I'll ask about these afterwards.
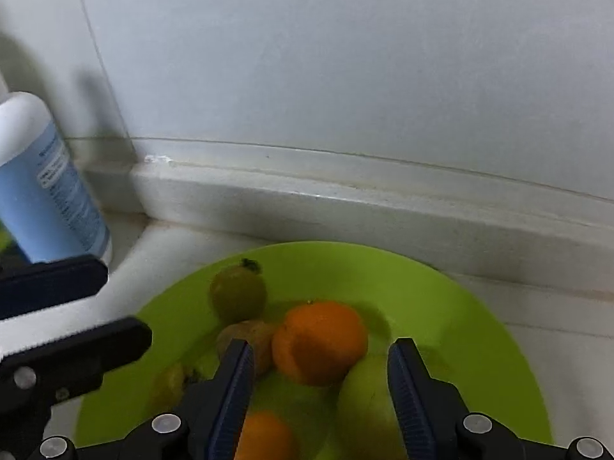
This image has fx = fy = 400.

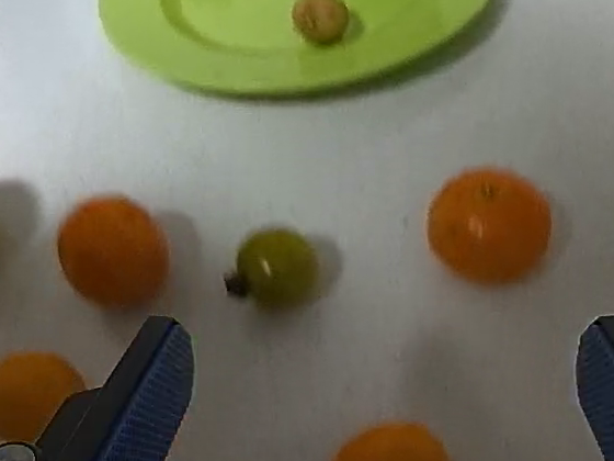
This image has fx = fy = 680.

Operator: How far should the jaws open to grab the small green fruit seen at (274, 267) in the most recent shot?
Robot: 30 mm.
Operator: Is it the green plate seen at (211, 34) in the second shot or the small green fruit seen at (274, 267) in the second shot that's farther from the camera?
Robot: The green plate.
